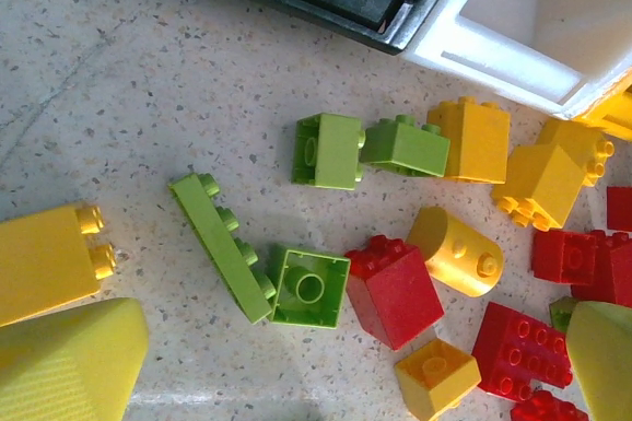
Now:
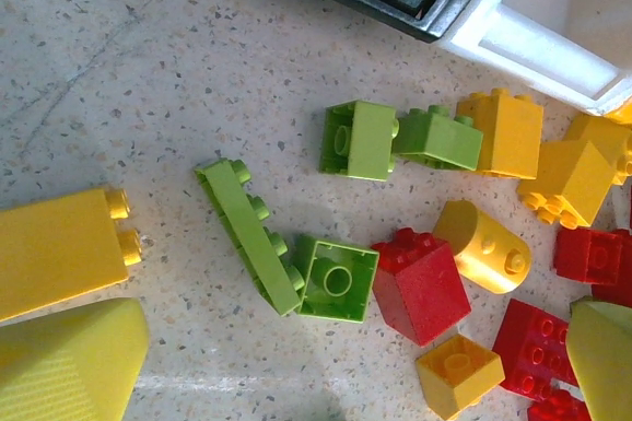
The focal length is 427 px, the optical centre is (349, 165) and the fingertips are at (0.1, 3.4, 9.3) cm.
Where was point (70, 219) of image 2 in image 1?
[41, 235]
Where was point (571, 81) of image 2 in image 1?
[536, 87]
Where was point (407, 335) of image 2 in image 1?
[382, 340]
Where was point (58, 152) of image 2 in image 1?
[32, 171]
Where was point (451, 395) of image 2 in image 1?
[427, 398]
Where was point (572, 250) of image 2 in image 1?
[547, 252]
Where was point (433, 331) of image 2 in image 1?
[407, 336]
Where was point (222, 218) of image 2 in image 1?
[195, 230]
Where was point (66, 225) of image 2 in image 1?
[37, 242]
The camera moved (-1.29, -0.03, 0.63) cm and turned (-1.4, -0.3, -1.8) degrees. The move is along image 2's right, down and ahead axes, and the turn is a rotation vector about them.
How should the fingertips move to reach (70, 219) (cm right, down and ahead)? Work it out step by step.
In image 1: (41, 235)
Lens distortion: small
Corrected for the turn = (41, 235) rotated by (1.4, 0.3, 1.8) degrees = (44, 214)
Parallax in x = 44 - 70 = -26 px
Pixels from centre = 44 - 349 = -305 px
Depth = (focal length · move right - pixels from centre · move ahead) / parallax = (427 · (-1.29) - (-305) · 0.63) / (-26) = (-550.83 - (-192.15)) / (-26) = -358.68 / (-26) = 13.8 cm
Right of the camera = (x - centre x) · depth / focal length = (70 - 349) · 13.8 / 427 = -9.0 cm
Down from the camera = (y - centre y) · depth / focal length = (219 - 165) · 13.8 / 427 = 1.7 cm
Offset = (right, down, depth) - fingertips = (-9.0, 1.7, 13.8) - (0.1, 3.4, 9.3) = (-9.1, -1.7, 4.5) cm
Between the fingers? no
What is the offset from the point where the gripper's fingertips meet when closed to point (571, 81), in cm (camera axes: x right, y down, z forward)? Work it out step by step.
In image 1: (536, 87)
Lens distortion: small
Corrected for the turn = (536, 87) rotated by (1.4, 0.3, 1.8) degrees = (542, 82)
Parallax in x = 542 - 571 = -29 px
Pixels from centre = 542 - 349 = 193 px
Depth = (focal length · move right - pixels from centre · move ahead) / parallax = (427 · (-1.29) - 193 · 0.63) / (-29) = (-550.83 - 121.59) / (-29) = -672.42 / (-29) = 23.2 cm
Right of the camera = (x - centre x) · depth / focal length = (571 - 349) · 23.2 / 427 = 12.1 cm
Down from the camera = (y - centre y) · depth / focal length = (81 - 165) · 23.2 / 427 = -4.6 cm
Offset = (right, down, depth) - fingertips = (12.1, -4.6, 23.2) - (0.1, 3.4, 9.3) = (12.0, -8.0, 13.9) cm
Between the fingers? no
